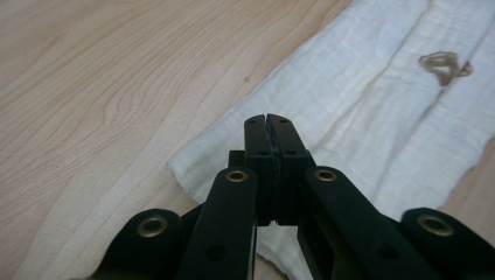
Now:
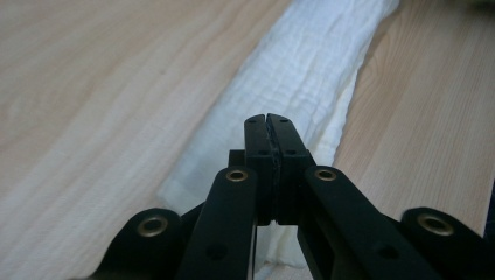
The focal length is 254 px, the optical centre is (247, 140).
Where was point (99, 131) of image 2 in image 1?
[186, 138]
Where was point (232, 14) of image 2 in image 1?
[317, 19]
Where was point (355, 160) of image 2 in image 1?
[449, 194]
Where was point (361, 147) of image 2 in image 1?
[457, 180]
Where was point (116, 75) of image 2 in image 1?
[201, 81]
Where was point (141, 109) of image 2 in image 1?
[225, 118]
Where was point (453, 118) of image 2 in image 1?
out of view
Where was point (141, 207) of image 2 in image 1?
hidden
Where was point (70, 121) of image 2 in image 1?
[159, 126]
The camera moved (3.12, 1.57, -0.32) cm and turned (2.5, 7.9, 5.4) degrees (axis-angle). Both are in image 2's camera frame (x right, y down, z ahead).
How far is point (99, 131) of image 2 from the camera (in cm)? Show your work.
Match in image 1: (186, 138)
Lens distortion: small
Corrected for the turn = (186, 138) rotated by (-2.5, -7.9, -5.4) degrees = (148, 157)
Parallax in x = 148 - 99 = 49 px
Pixels from centre = 148 - 247 = -99 px
Depth = (focal length * move right - pixels from centre * move ahead) / parallax = (254 * 3.12 - (-99) * (-0.32)) / 49 = (792.48 - 31.68) / 49 = 760.8 / 49 = 15.5 cm
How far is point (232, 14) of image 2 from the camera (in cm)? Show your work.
Match in image 1: (317, 19)
Lens distortion: small
Corrected for the turn = (317, 19) rotated by (-2.5, -7.9, -5.4) degrees = (269, 31)
Parallax in x = 269 - 232 = 37 px
Pixels from centre = 269 - 247 = 22 px
Depth = (focal length * move right - pixels from centre * move ahead) / parallax = (254 * 3.12 - 22 * (-0.32)) / 37 = (792.48 - (-7.04)) / 37 = 799.52 / 37 = 21.6 cm
